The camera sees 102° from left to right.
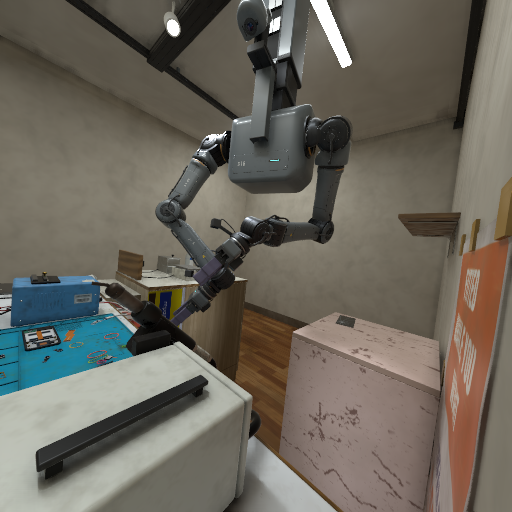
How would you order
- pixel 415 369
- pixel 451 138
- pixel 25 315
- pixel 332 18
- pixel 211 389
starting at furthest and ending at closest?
1. pixel 451 138
2. pixel 332 18
3. pixel 25 315
4. pixel 415 369
5. pixel 211 389

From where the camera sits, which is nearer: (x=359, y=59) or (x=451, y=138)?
(x=359, y=59)

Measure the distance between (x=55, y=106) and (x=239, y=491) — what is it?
9.441 ft

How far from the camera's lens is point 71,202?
199.3 centimetres

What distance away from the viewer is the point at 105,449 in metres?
0.183

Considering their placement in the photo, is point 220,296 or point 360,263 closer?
point 220,296

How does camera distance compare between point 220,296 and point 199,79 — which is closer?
point 220,296

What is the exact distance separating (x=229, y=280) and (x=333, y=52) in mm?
1802

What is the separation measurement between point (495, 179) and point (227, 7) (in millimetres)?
1757

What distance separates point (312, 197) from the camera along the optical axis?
2.880 metres

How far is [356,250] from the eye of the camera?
2480 mm

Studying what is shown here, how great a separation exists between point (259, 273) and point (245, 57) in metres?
2.611

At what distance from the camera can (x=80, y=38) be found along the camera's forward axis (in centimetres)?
154.9

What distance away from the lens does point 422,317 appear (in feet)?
6.747

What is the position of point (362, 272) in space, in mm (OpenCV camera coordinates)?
(1248, 193, 2429)

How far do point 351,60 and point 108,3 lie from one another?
63.73 inches

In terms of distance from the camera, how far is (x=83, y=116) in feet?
6.534

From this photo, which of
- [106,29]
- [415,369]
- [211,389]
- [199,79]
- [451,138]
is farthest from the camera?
[451,138]

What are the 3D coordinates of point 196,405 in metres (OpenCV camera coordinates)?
(-0.070, 0.175, 0.243)

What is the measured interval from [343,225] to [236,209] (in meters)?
1.791

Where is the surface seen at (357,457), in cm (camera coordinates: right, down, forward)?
(29.0, 57.6, 59.3)

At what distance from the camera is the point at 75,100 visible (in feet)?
6.360

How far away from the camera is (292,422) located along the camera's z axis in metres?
0.733
